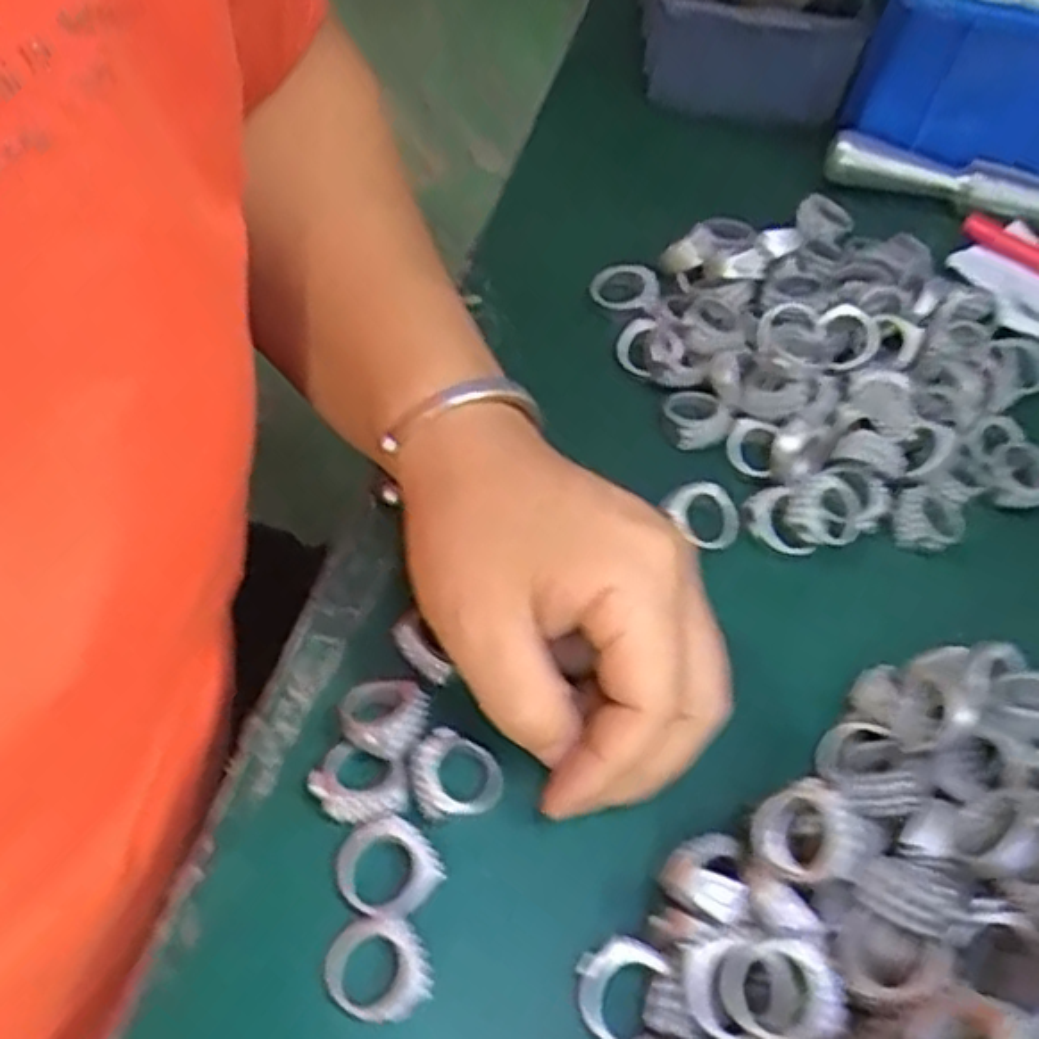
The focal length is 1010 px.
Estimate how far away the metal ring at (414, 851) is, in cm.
26.4
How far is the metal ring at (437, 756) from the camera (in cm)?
28.0
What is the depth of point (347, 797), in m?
0.273
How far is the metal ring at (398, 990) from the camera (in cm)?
25.1
